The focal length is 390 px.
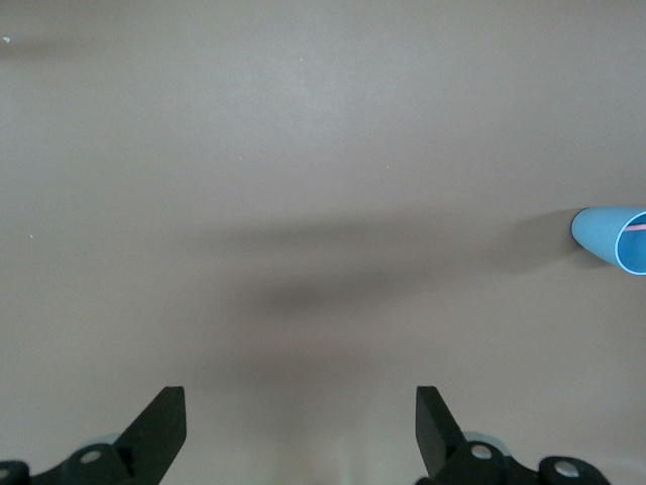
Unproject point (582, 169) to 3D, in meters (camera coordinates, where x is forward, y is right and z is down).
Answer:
(0.535, 0.354, -0.107)

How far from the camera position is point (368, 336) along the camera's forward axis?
1.951 feet

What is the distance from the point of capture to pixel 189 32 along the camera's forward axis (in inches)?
18.79

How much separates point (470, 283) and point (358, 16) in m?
0.391

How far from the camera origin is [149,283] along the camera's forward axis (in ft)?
1.849

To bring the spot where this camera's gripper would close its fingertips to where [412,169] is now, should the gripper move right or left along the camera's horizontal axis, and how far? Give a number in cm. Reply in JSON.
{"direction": "right", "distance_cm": 12.7}

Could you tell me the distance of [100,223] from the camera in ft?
1.766

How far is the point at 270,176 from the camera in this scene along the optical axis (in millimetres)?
527

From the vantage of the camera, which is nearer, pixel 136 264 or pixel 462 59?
pixel 462 59

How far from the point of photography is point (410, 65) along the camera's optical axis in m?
0.493

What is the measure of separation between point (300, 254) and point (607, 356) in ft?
1.681

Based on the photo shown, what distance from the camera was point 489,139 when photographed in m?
0.521

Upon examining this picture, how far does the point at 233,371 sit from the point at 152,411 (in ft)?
1.656

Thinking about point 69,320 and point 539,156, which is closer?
point 539,156

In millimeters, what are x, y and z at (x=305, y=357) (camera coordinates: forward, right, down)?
(602, -32, 169)

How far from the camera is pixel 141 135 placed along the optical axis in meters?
0.508

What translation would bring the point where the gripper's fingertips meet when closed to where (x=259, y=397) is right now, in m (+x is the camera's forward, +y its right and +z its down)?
(0.455, -0.095, 0.177)

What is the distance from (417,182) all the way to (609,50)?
0.289 m

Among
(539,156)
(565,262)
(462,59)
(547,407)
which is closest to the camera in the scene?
(462,59)

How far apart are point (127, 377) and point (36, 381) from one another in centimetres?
14.0

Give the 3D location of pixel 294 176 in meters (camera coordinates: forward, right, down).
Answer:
(0.528, -0.043, -0.095)

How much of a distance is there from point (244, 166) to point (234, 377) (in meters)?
0.325

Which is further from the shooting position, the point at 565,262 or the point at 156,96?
the point at 565,262

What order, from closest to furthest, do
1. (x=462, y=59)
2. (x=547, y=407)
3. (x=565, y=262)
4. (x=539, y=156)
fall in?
(x=462, y=59), (x=539, y=156), (x=565, y=262), (x=547, y=407)

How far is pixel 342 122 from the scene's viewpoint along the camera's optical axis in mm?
511

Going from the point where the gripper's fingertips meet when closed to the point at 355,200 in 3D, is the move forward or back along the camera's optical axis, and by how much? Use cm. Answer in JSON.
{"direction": "forward", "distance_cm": 37.4}

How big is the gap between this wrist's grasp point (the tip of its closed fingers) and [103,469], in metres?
0.081
